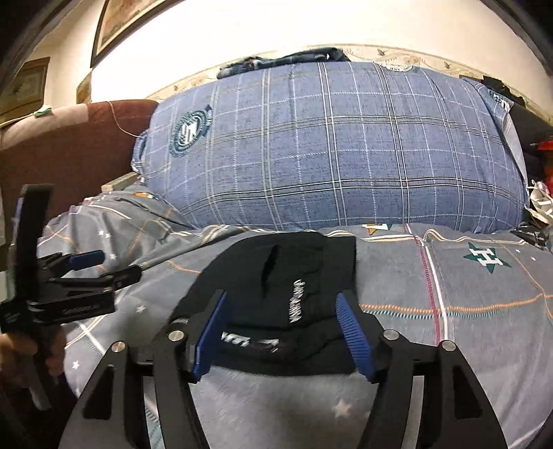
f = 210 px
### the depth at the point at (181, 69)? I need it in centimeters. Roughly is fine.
67 cm

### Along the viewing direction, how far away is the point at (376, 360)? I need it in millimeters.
63 mm

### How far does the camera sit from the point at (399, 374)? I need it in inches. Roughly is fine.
2 in

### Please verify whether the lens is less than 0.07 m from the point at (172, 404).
Yes

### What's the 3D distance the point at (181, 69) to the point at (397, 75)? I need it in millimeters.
884 mm

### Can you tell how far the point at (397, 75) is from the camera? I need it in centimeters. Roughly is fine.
37 cm

